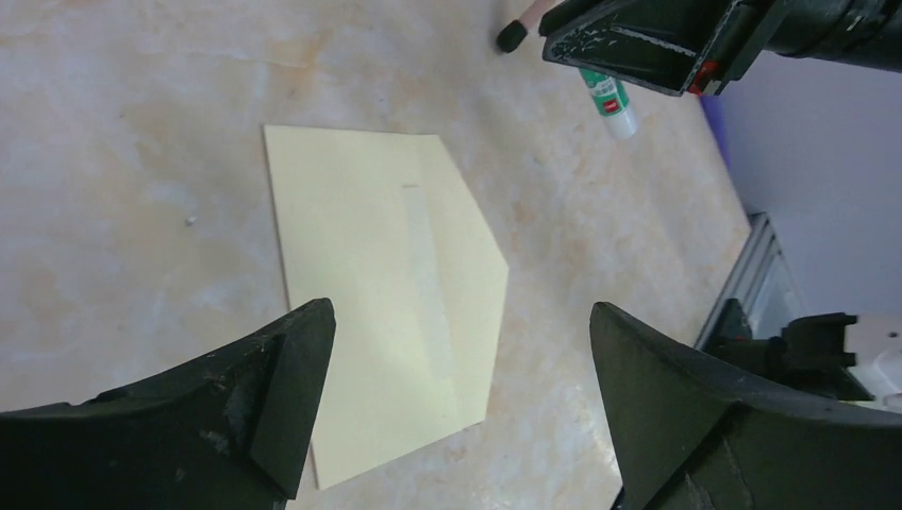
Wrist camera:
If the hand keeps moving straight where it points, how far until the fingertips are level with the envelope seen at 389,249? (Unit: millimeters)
about 127 mm
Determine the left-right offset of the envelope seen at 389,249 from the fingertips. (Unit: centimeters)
4.8 cm left
